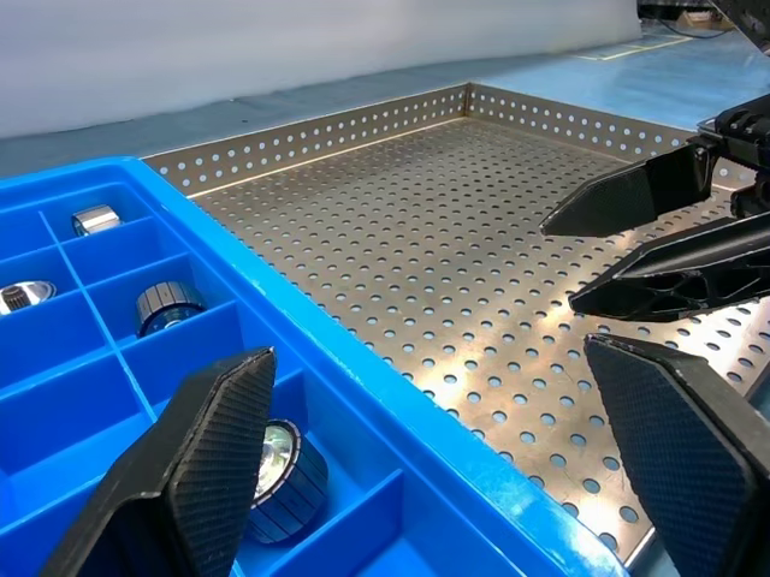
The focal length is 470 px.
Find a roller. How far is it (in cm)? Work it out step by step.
Pixel: (285, 480)
Opposite edges: (281, 542), (301, 434)
Span in pixels = sqrt((301 - 281)**2 + (542 - 434)**2) = 110 px
Real span ~ 3.5 cm
Distance from the camera = focal length * real span / span in pixels = 470 * 3.5 / 110 = 15.0 cm
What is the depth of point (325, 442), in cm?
18.5
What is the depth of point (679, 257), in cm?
13.8
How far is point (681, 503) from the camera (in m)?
0.073
